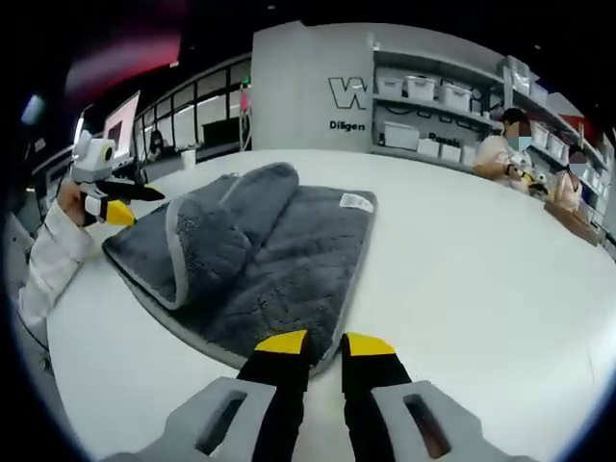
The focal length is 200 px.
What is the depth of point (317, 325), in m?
0.12
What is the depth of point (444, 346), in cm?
10.6
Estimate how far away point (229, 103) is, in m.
2.98
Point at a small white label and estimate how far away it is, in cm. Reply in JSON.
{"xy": [351, 201], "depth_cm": 30.1}
